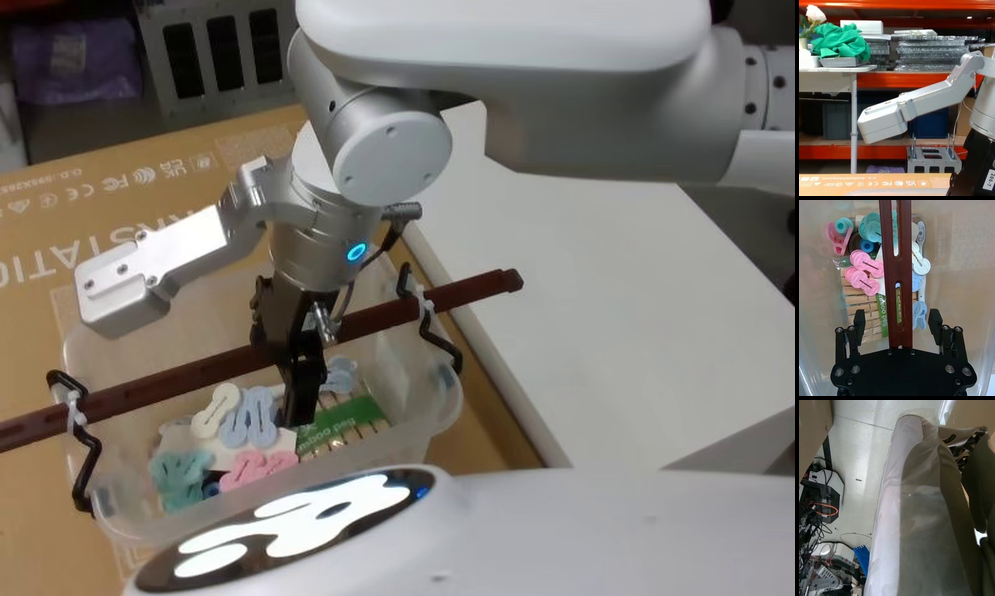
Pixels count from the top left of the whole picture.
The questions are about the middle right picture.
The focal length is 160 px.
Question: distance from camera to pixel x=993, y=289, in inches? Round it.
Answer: 13in

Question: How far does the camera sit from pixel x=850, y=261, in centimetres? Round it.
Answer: 24cm

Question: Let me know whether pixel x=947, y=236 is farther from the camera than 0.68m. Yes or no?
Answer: no

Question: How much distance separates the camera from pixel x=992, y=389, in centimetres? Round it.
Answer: 38cm

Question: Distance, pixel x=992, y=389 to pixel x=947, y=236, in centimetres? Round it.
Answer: 36cm

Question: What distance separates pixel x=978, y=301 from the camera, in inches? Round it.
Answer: 13in

